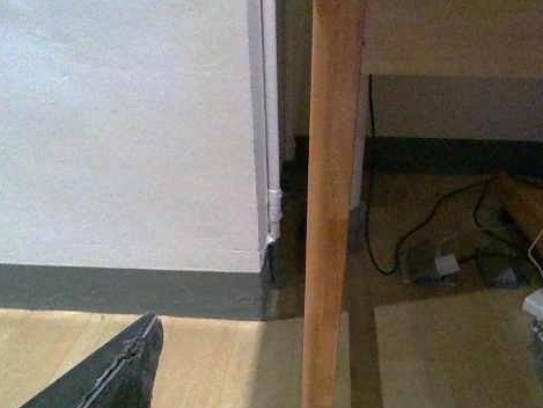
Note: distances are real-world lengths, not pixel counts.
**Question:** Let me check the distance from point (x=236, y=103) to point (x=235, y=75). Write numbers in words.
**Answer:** four centimetres

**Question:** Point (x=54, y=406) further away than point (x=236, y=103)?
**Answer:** no

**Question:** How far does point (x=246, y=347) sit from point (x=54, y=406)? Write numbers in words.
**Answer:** seventy-nine centimetres

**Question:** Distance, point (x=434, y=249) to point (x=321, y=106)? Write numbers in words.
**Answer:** eighty centimetres

